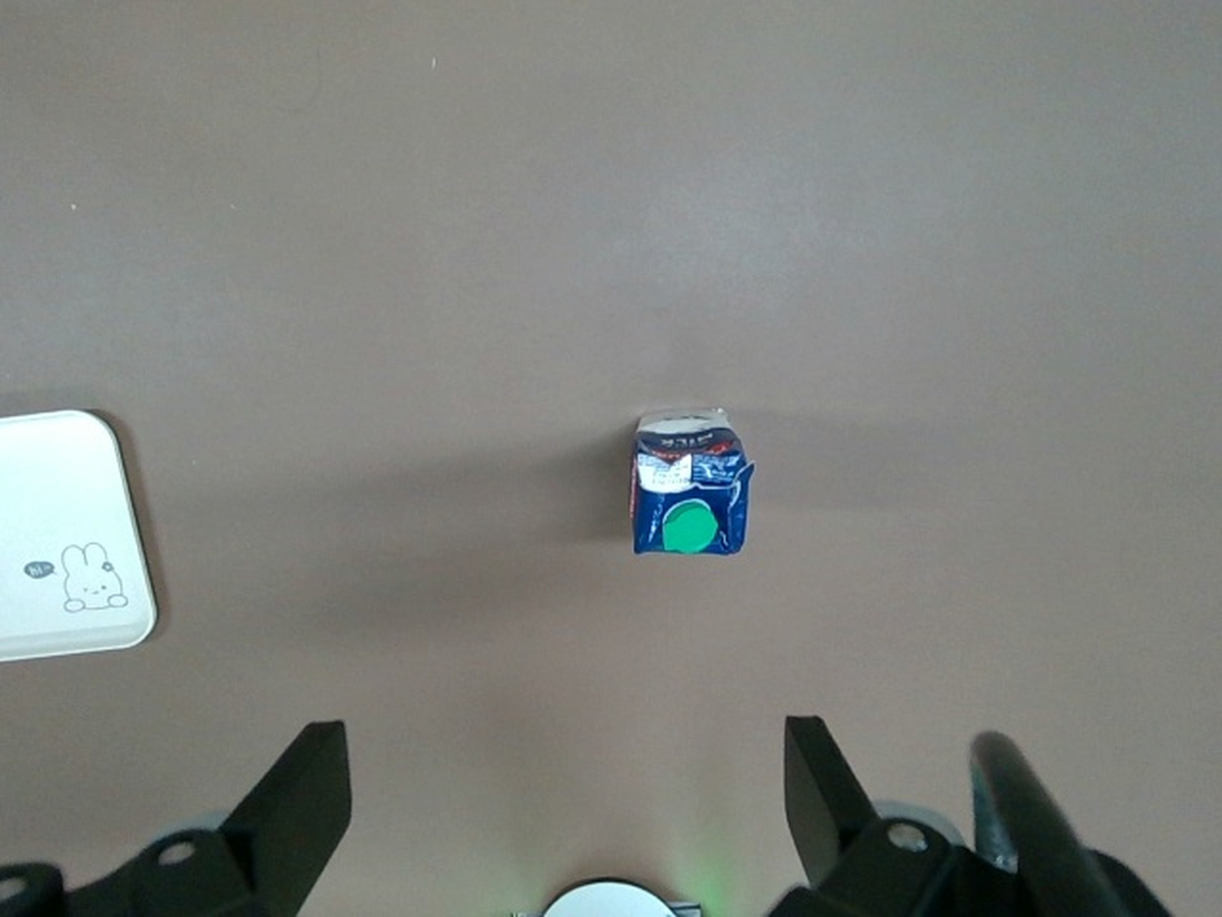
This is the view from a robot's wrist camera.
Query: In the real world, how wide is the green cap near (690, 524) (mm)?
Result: 33
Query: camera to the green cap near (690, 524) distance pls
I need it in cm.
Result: 44.8
